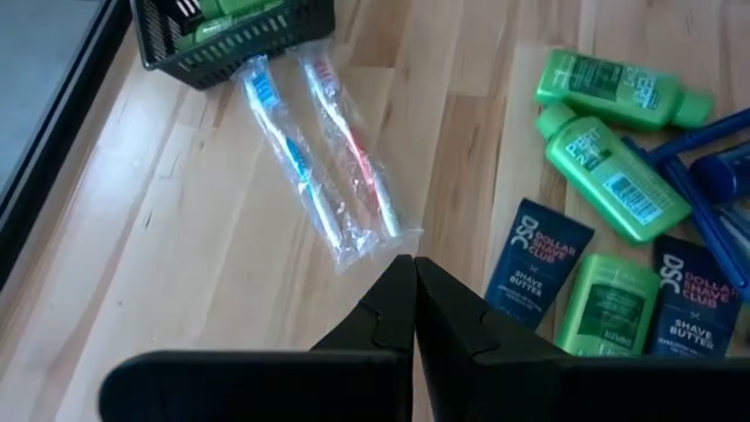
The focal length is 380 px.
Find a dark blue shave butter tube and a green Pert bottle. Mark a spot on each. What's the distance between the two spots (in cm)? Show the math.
Dark blue shave butter tube: at (547, 238), depth: about 22.7 cm
Green Pert bottle: at (639, 99), depth: about 22.9 cm
Gap in the image plane: about 10.3 cm
Depth gap = 22.9 - 22.7 = 0.2 cm
Straight-line distance = sqrt(gap in the image plane^2 + depth gap^2) = sqrt(10.3^2 + 0.2^2) = 10.3 cm
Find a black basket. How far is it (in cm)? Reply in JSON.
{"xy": [298, 22], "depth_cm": 29.3}
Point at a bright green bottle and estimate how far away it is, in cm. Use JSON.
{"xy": [615, 291], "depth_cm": 19.7}
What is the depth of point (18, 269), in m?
0.30
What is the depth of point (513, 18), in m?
0.29
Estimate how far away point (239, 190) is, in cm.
28.7
